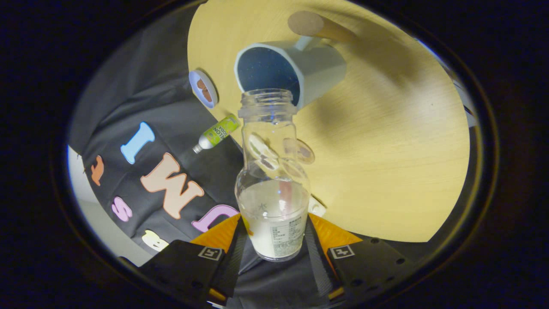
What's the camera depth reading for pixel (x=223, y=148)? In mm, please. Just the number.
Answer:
768
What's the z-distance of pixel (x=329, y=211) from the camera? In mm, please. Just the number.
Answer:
515
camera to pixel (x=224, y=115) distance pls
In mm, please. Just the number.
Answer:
499
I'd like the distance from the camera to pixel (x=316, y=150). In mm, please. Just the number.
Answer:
316
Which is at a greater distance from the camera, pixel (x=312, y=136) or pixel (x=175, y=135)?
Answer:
pixel (x=175, y=135)
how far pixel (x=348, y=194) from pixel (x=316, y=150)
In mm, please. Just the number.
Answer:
180
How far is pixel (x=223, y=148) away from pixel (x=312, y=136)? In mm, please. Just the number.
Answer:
616
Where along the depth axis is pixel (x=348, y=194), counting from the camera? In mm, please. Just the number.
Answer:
352
